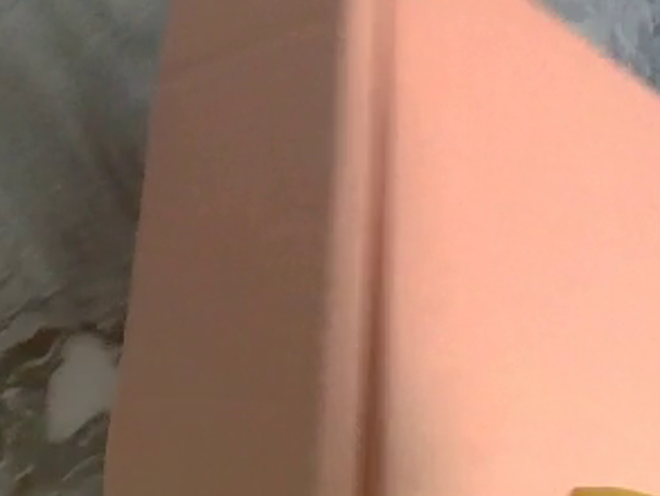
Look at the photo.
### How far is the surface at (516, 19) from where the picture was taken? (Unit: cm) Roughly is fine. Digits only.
14

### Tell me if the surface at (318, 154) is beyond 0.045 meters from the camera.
yes

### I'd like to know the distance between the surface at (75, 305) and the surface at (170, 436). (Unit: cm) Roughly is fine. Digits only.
5

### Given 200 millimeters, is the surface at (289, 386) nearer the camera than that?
yes

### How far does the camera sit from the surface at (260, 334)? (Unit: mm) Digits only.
103

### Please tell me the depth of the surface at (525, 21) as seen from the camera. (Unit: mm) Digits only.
141

